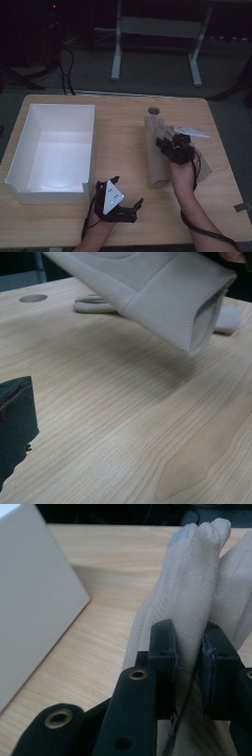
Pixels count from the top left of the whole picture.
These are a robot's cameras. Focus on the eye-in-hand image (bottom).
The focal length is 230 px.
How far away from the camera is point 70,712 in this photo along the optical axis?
6.3 cm

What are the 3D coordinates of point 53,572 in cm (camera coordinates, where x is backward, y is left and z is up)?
(-27.9, 8.3, 6.6)

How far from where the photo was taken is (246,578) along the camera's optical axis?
0.111 meters

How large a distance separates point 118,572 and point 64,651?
0.152 meters

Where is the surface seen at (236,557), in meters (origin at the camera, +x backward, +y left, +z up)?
(-0.125, -0.065, 0.043)

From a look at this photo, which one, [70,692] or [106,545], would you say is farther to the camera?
[106,545]

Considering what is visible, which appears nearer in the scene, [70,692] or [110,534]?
[70,692]

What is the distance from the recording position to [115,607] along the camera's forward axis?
31.7cm

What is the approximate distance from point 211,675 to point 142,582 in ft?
0.908

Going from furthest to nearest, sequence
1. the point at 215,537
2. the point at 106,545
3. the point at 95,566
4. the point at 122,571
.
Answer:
the point at 106,545 > the point at 95,566 > the point at 122,571 > the point at 215,537

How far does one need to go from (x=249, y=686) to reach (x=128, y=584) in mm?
294

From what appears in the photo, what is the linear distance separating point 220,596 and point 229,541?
0.913 feet

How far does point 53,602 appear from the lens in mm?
289

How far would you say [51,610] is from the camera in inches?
11.36

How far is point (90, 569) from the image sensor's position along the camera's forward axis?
1.302 ft

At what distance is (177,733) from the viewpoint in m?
0.086

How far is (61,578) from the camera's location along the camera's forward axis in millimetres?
291
